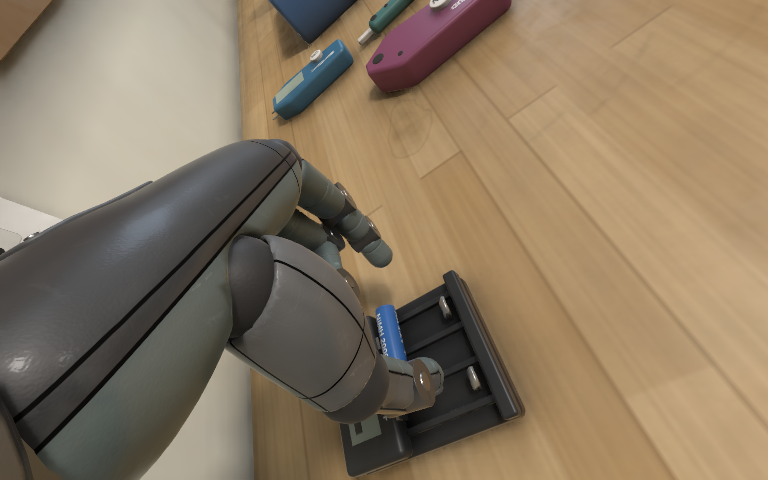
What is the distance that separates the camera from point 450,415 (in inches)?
7.78

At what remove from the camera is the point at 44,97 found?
1.011ft

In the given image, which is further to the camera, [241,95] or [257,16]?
[257,16]

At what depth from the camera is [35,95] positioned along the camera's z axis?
302mm

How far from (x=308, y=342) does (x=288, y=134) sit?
1.419ft

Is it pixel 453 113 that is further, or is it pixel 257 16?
pixel 257 16

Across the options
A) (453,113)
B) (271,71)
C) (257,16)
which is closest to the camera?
(453,113)

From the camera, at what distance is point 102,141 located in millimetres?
334

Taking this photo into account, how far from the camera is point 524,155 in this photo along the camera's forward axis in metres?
0.26

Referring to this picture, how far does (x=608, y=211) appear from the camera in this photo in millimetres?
213

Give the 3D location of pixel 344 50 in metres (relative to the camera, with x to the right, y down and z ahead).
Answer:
(-0.049, -0.236, 0.436)

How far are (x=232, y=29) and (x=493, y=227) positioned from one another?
32.26 inches

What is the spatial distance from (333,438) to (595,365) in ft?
0.59

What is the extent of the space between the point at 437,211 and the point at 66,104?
35.3cm

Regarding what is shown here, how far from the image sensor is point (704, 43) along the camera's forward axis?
0.725 feet

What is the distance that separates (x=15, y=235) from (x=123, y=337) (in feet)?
0.87

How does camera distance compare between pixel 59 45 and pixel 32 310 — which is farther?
pixel 59 45

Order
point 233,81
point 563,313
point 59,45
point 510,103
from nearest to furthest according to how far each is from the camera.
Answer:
point 563,313, point 510,103, point 59,45, point 233,81

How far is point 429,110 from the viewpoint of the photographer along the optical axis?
337 millimetres

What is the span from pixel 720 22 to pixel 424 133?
8.19 inches

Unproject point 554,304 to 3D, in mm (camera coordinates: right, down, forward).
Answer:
(101, 38, 209)

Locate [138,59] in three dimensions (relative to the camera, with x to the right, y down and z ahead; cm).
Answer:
(-31.3, -23.0, 44.7)

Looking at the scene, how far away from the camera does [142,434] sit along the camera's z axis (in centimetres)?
5.7
